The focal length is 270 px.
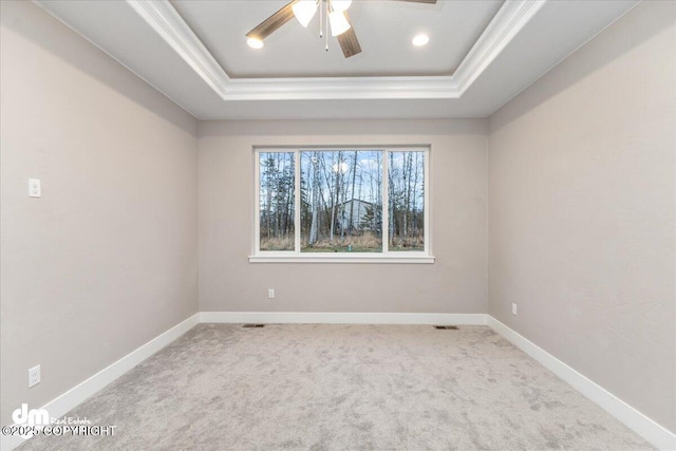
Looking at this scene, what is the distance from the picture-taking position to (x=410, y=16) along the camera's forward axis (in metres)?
2.02

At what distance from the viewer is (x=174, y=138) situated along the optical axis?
9.99 ft

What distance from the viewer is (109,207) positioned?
2.21 metres

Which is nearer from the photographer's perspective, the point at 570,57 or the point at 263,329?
the point at 570,57

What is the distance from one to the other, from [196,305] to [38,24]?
2.91m

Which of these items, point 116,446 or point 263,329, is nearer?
point 116,446

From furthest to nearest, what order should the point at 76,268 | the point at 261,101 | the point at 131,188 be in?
the point at 261,101 → the point at 131,188 → the point at 76,268

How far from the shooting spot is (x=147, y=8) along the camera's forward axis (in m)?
1.79

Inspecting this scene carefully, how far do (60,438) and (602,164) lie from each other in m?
3.93

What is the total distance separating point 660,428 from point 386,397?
156 centimetres

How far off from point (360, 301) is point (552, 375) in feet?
6.40

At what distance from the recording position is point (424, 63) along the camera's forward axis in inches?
104

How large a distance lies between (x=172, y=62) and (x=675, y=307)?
3820mm

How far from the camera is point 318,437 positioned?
5.31ft

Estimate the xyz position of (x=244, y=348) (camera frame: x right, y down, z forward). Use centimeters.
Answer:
(-96, 126, 278)

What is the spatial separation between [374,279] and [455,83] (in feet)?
7.85

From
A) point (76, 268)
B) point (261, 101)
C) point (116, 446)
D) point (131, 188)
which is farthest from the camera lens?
point (261, 101)

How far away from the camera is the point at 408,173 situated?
3.64 m

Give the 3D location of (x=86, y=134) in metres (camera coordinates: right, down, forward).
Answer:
(-1.88, -0.68, 2.02)

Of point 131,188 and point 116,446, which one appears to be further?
point 131,188

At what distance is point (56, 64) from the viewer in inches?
70.6

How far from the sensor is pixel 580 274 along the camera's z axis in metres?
2.10

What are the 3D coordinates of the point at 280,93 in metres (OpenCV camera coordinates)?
(-0.62, -1.42, 2.92)
